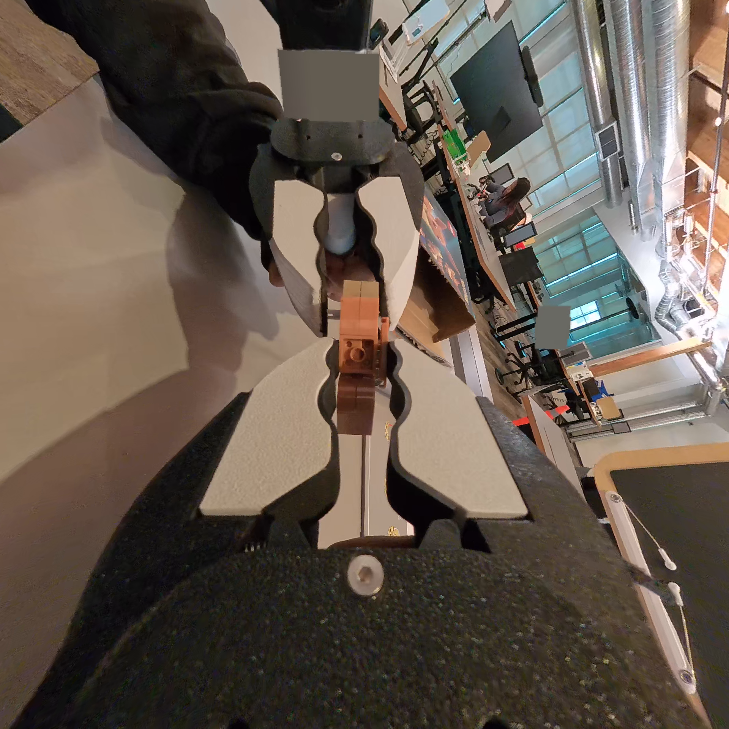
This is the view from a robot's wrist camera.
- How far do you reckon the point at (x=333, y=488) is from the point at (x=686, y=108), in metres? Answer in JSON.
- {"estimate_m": 6.326}
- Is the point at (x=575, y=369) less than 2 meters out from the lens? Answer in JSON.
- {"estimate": false}
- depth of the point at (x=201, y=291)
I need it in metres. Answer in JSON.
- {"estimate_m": 0.231}
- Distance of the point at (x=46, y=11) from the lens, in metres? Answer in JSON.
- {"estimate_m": 0.207}
